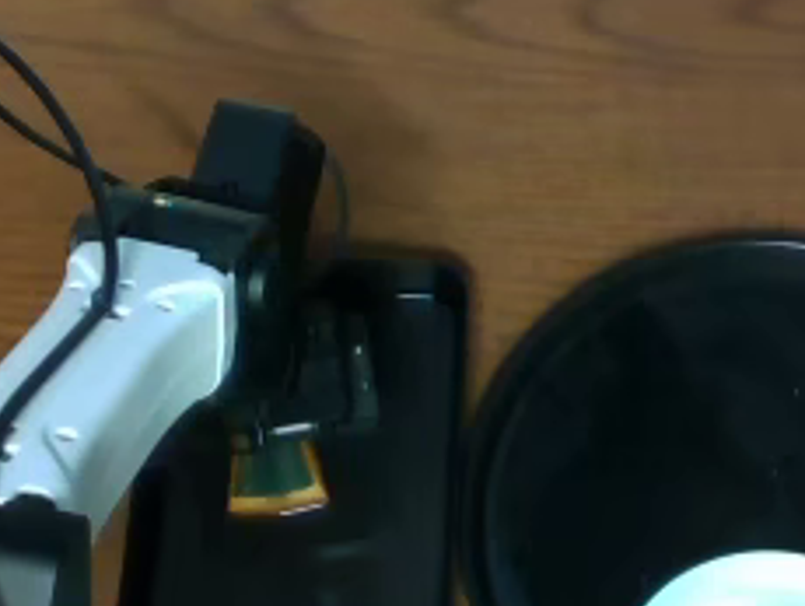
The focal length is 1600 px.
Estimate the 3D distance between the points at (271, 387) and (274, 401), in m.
0.027
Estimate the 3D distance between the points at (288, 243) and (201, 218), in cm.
9.1
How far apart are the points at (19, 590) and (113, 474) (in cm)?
10.1
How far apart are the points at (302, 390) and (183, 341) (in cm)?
22.3
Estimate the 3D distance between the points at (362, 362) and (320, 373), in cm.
3.1
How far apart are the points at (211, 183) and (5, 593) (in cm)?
30.2
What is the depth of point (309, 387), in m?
0.830
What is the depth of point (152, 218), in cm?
65.5
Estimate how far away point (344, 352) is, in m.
0.855
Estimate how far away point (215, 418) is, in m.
0.826
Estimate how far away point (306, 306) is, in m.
0.839
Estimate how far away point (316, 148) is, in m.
0.759
